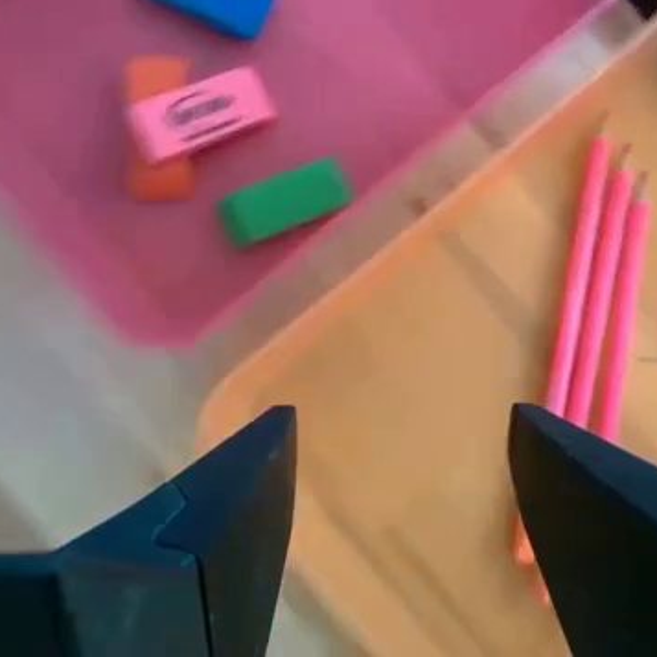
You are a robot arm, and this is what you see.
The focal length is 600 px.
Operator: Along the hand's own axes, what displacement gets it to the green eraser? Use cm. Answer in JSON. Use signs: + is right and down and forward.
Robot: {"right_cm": -4, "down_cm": -2, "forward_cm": 13}
